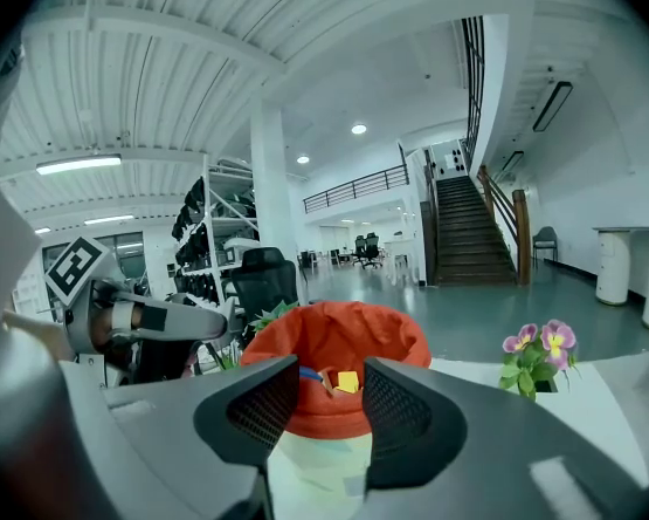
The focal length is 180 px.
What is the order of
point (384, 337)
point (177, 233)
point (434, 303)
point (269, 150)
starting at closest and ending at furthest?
point (384, 337) < point (269, 150) < point (434, 303) < point (177, 233)

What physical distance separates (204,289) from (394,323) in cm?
171.9

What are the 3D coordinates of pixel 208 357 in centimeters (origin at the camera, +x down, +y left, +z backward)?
(62.1, 76.1, -94.5)

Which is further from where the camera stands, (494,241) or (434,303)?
(494,241)

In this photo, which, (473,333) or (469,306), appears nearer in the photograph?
(473,333)

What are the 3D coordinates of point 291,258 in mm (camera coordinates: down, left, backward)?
(-17, 294, -1582)

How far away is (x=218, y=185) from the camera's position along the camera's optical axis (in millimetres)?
1524

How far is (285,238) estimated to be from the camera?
1.57 metres

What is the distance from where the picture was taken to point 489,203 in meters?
2.71

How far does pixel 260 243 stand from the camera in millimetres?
1579

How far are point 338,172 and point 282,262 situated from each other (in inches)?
215.98

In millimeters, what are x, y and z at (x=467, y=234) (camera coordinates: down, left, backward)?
(-485, -2522, -2616)

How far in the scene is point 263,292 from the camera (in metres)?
1.35

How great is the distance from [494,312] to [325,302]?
6.505ft

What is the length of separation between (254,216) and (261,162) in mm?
507

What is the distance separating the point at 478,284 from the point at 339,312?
9.075 feet

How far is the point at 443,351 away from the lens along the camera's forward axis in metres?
1.03

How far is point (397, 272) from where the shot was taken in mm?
2871

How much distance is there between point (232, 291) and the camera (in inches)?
57.56

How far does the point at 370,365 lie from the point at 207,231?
1559mm

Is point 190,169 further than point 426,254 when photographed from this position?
Yes

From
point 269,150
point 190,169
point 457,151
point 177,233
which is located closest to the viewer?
point 269,150

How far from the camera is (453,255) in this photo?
251.0 cm
